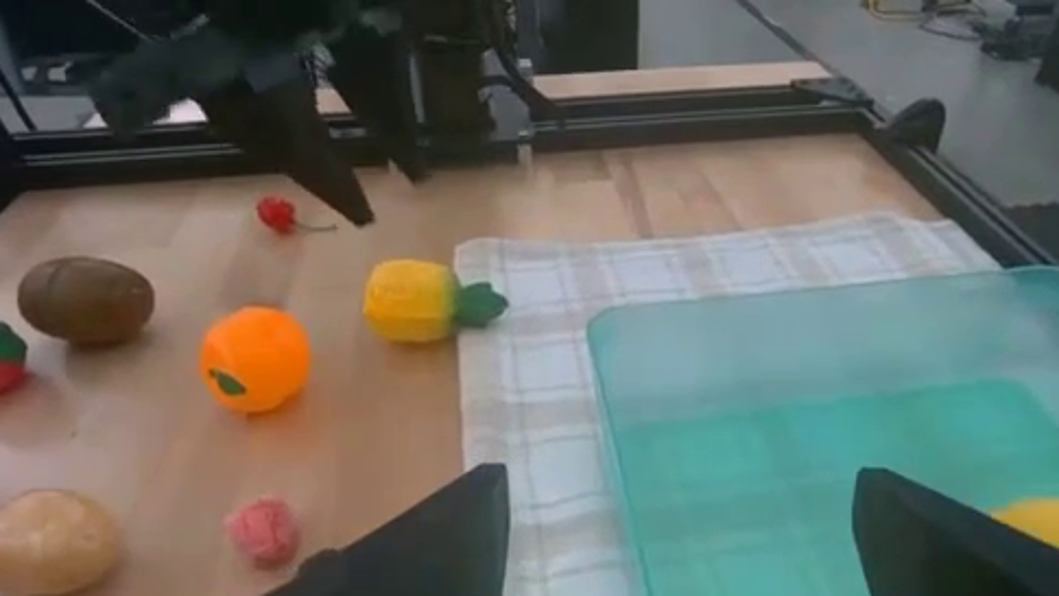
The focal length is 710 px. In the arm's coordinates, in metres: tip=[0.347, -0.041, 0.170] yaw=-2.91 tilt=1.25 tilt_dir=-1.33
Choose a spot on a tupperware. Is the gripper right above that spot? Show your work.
Tupperware: pixel (778, 503)
Spot straight below the gripper: below the picture
Error right in the picture ≈ 0.064 m
Error up in the picture ≈ 0.159 m
Picture right, in the arm's axes = (cos(yaw), sin(yaw)) = (cos(-2.91), sin(-2.91)) = (-0.973, -0.230)
Picture up, in the arm's axes = (-sin(yaw), cos(yaw)) = (0.230, -0.973)
Move = error right · picture right + error up · picture up = 0.064 · (-0.973, -0.230) + 0.159 · (0.230, -0.973) = (-0.026, -0.169) m
Target = tip + move = (0.347, -0.041) + (-0.026, -0.169) = (0.321, -0.210) m
Distance to move = √((-0.026)² + (-0.169)²) = 0.171 m
Lined up (within 0.02 m)? 0.171 ≥ 0.02, so no
